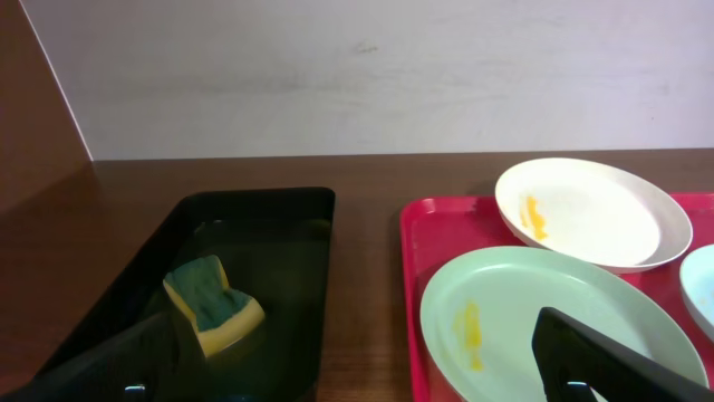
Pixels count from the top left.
### Moving the white plate at (584, 211) away from the photo's centre by pushing: which side is the pusher on, left or right?
Left

### If you stood beside the camera facing the same way as the lens, which side is the white plate at (584, 211) on, right or left?
Right

### Taking rightward in the camera view as positive, is the sideways position of the sponge minus that of the gripper positive or negative?
Negative

### From the camera's view, which side of the sponge, right or left, is nearer to the gripper?
Right

